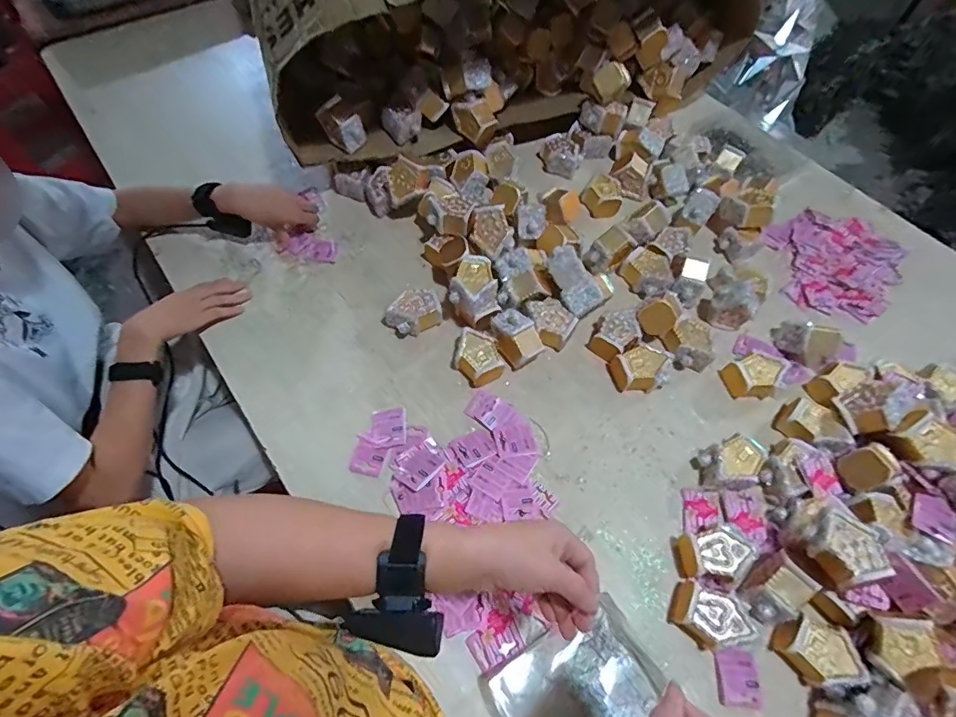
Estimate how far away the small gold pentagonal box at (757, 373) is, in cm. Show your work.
Edge pixels: (718, 371), (785, 371)
True span: about 10.2 cm
Span in the image = 785 - 718 = 67 px
Focal length: about 470 px
Depth = focal length * true span / span in the image = 470 * 10.2 / 67 = 71.6 cm
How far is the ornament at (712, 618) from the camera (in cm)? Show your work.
Edge pixels: (670, 598), (758, 637)
True span: about 11.4 cm
Span in the image = sqrt((758 - 670)^2 + (637 - 598)^2) = 96 px
Depth = focal length * true span / span in the image = 470 * 11.4 / 96 = 55.8 cm
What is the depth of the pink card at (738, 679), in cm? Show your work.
Edge pixels: (737, 649), (737, 708)
True span: about 6.8 cm
Span in the image = 708 - 649 = 59 px
Depth = focal length * true span / span in the image = 470 * 6.8 / 59 = 54.2 cm
